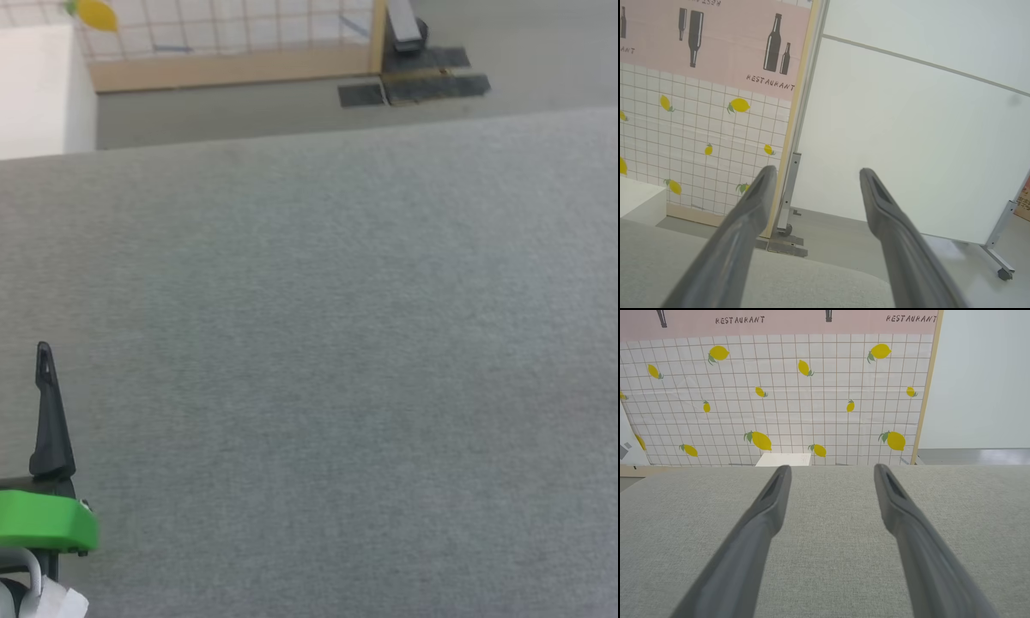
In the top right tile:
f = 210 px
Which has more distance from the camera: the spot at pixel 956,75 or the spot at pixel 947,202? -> My answer is the spot at pixel 947,202.
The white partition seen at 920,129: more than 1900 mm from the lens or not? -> nope
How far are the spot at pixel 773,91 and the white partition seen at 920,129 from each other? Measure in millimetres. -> Somewhere around 690 mm.
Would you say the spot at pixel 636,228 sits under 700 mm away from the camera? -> yep
